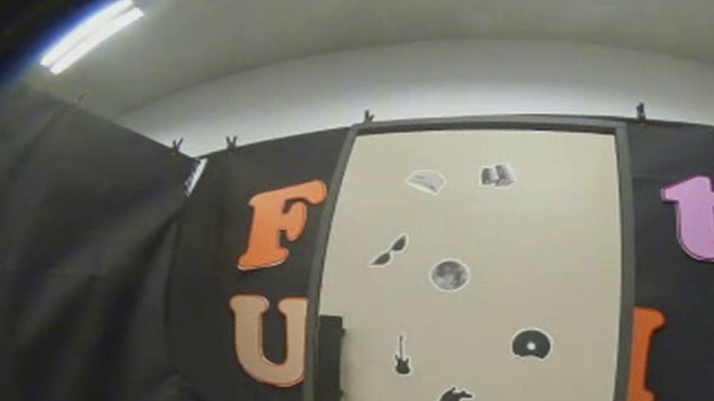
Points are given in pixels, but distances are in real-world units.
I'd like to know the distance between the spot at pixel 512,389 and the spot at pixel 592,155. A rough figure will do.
Around 35 centimetres
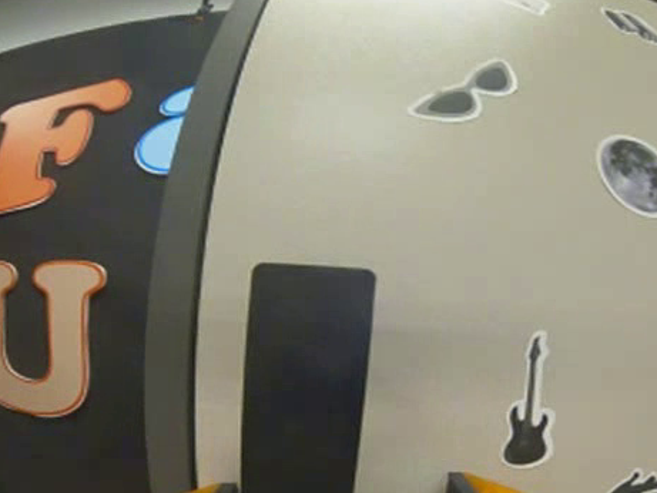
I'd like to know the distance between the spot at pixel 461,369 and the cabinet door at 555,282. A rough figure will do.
Around 6 centimetres
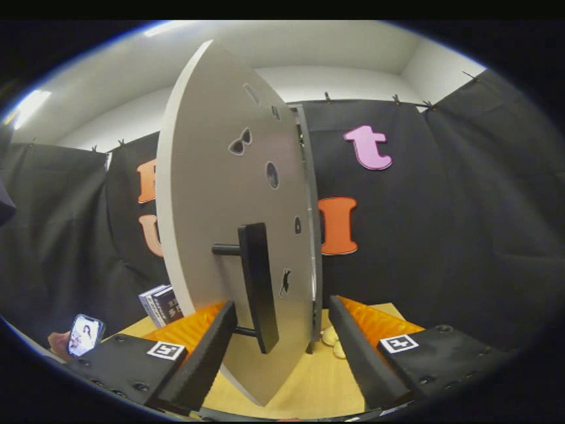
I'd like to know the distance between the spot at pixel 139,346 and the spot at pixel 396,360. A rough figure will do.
Around 11 centimetres
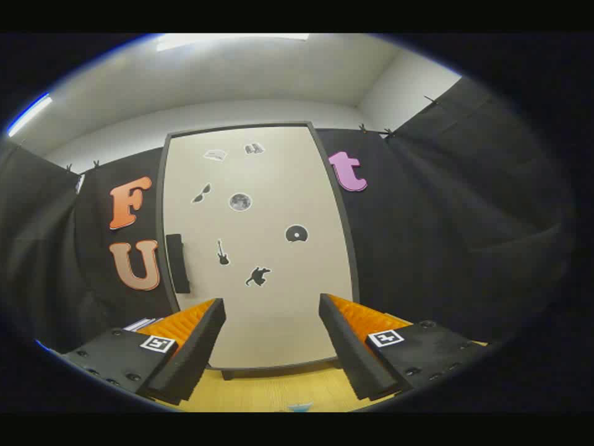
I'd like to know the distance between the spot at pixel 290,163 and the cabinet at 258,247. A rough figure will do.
Around 22 centimetres
